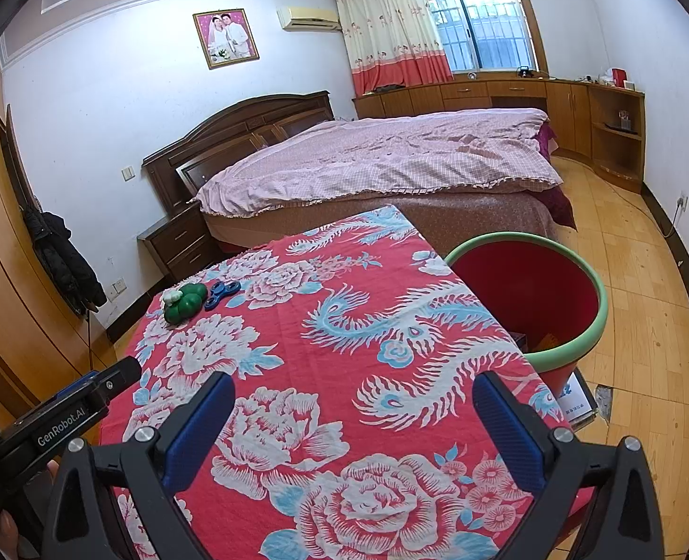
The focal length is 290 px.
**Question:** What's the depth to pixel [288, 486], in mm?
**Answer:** Close to 184 millimeters.

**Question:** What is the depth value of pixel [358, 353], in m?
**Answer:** It's 0.281 meters away.

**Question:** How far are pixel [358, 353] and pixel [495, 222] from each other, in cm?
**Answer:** It comes to 62.5 centimeters.

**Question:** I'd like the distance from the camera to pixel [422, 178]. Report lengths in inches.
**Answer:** 33.1 inches, roughly.

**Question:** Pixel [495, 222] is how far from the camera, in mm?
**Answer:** 704 millimeters or so.

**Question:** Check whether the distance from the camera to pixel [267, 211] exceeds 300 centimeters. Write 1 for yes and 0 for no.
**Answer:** 0

